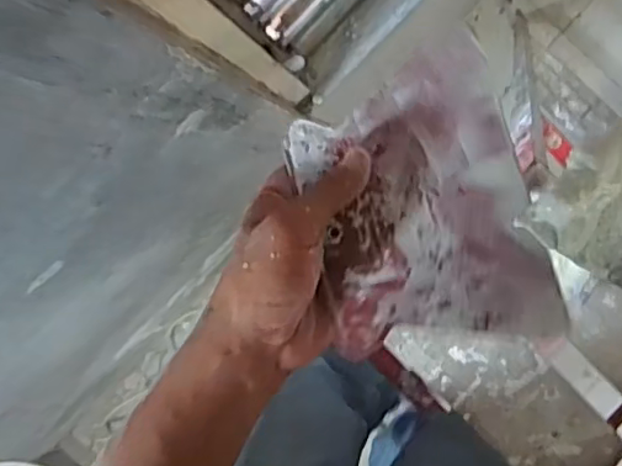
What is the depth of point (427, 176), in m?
0.381
